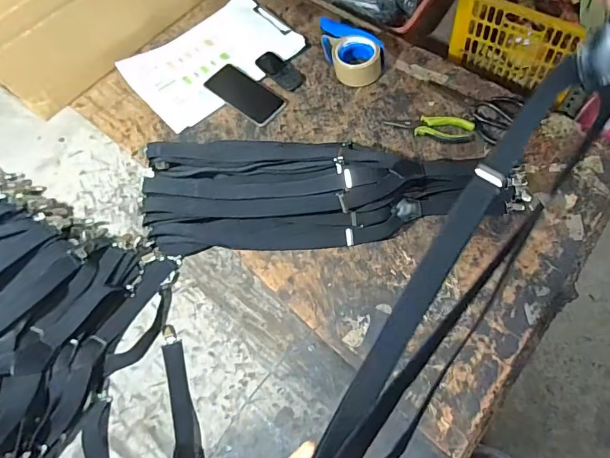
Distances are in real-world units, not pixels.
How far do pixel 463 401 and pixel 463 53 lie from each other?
0.71 metres

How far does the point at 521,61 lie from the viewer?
0.83m

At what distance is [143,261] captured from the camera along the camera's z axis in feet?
2.50

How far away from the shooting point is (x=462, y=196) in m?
0.37

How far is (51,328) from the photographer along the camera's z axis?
26.67 inches

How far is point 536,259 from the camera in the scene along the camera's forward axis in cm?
64.1

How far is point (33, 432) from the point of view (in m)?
0.64

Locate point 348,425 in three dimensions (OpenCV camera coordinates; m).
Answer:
(0.040, 0.167, 0.382)

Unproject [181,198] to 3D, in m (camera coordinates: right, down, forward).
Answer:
(-0.188, -0.051, 0.725)

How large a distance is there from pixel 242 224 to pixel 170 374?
0.24 metres

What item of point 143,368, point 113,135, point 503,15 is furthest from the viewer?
point 113,135

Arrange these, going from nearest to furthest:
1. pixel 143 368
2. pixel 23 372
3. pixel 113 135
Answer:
pixel 23 372 → pixel 143 368 → pixel 113 135

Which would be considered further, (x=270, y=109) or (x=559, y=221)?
(x=270, y=109)

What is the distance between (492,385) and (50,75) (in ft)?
3.02

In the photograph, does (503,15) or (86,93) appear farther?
(86,93)

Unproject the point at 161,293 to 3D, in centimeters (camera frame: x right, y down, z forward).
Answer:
(-21.9, 9.9, 73.6)

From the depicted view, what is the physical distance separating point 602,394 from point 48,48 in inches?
63.24

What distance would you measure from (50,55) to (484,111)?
786mm

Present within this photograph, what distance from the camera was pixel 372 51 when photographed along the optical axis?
32.92 inches

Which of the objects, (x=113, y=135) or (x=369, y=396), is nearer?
(x=369, y=396)

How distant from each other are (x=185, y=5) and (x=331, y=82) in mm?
377

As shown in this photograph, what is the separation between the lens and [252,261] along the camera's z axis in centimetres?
74.1

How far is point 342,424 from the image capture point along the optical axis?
383 mm
